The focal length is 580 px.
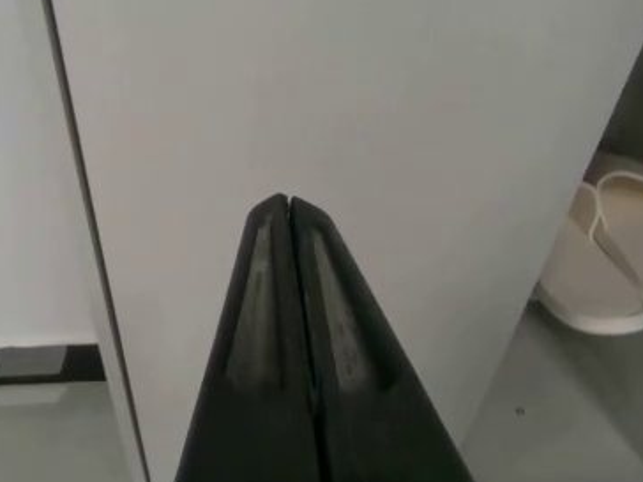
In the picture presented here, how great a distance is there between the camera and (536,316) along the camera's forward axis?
828 millimetres

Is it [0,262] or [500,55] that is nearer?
[500,55]

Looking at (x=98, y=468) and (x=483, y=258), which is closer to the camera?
(x=483, y=258)

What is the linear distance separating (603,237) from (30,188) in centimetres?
58.3

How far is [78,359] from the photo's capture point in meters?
0.771

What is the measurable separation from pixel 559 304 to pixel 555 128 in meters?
0.195

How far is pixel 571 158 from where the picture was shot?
385 mm

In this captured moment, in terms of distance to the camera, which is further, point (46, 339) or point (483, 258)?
point (46, 339)

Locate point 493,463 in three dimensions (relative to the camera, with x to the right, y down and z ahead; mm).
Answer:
(191, 251, 678)

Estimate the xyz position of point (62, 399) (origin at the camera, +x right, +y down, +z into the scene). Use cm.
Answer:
(-36.8, 22.7, 77.5)

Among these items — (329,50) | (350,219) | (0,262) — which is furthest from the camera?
(0,262)

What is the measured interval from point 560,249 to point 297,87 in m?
0.344

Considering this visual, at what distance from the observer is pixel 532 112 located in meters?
0.360

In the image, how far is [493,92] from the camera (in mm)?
345

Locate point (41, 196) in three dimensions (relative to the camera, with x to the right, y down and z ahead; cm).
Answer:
(-31.2, -4.9, 60.6)

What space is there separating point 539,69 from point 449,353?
25.9 cm

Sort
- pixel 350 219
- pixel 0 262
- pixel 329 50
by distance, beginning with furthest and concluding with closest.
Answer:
pixel 0 262
pixel 350 219
pixel 329 50

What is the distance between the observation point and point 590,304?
0.510m

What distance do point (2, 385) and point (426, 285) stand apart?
0.655m

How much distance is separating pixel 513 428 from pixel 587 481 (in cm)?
8.9

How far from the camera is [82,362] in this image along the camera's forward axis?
30.48 inches

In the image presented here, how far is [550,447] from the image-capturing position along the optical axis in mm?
700

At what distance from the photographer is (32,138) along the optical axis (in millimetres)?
560
